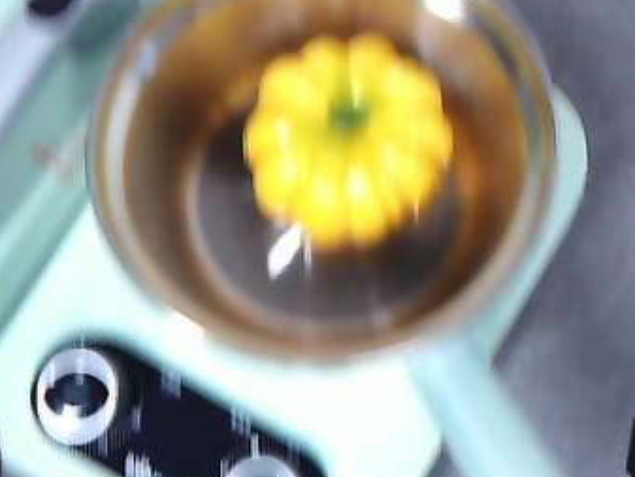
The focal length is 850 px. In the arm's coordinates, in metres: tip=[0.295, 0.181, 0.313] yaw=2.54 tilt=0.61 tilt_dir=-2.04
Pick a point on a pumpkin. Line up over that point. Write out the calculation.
Pumpkin: at (349, 136)
Going straight down, the gripper lands at: (363, 449)
Error right in the picture ≈ -0.003 m
Error up in the picture ≈ 0.112 m
Picture right, in the arm's axes = (cos(yaw), sin(yaw)) = (cos(2.54), sin(2.54)) = (-0.824, 0.566)
Picture up, in the arm's axes = (-sin(yaw), cos(yaw)) = (-0.566, -0.824)
Move = error right × picture right + error up × picture up = -0.003 × (-0.824, 0.566) + 0.112 × (-0.566, -0.824) = (-0.061, -0.094) m
Goal = tip + move = (0.295, 0.181) + (-0.061, -0.094) = (0.234, 0.087) m
Distance to move = √((-0.061)² + (-0.094)²) = 0.112 m
Lined up already (within 0.02 m)? 0.112 ≥ 0.02, so no
